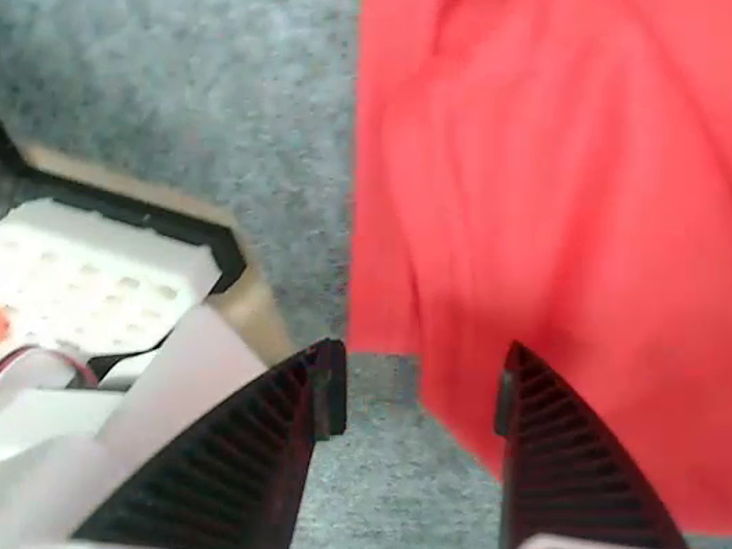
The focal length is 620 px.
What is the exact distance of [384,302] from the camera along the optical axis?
0.171 metres

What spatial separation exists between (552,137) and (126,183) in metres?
0.110

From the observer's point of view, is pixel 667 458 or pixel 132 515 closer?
pixel 132 515

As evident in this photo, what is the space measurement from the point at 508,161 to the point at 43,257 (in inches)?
4.69

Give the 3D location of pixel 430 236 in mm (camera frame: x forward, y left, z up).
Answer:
(154, -16, 9)

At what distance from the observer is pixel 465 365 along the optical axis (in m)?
0.171

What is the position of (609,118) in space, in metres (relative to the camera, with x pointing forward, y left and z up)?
(0.131, -0.052, 0.033)

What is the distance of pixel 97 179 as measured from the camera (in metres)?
0.169

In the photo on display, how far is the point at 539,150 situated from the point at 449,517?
138 mm

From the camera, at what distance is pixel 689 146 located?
0.130 meters

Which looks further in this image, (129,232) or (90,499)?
(129,232)

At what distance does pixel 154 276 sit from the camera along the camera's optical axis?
162 mm

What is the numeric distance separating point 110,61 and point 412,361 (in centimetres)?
11.1

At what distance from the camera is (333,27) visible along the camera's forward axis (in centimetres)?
13.4

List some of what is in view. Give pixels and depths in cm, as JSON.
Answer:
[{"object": "red shirt", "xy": [596, 203], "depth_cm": 14.1}]

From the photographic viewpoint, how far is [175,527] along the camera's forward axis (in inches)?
3.28

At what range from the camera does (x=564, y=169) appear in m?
0.139

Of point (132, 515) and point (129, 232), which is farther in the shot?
point (129, 232)
